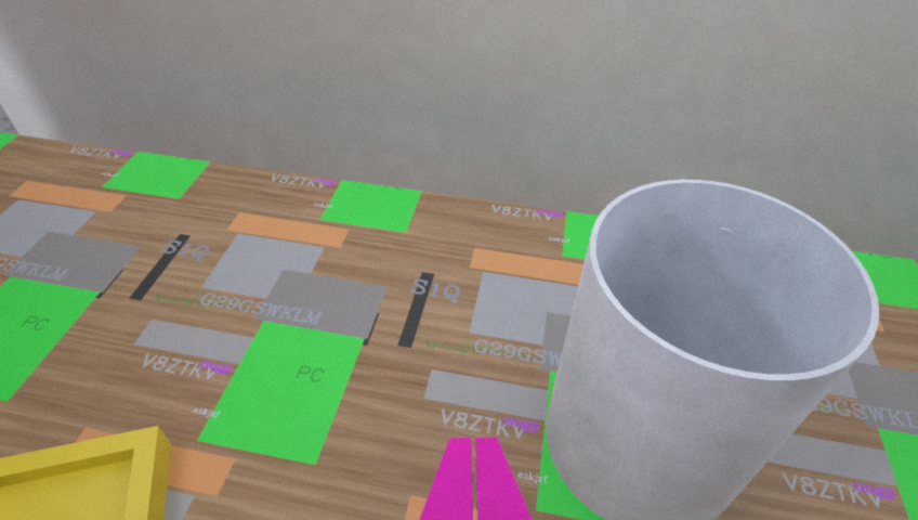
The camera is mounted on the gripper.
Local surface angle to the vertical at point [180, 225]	90 deg
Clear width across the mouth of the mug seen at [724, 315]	0.084 meters
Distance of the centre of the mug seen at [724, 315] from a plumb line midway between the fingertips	0.108 meters
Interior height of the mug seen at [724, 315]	0.111 meters
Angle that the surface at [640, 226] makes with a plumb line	0 deg
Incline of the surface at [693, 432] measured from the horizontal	90 deg
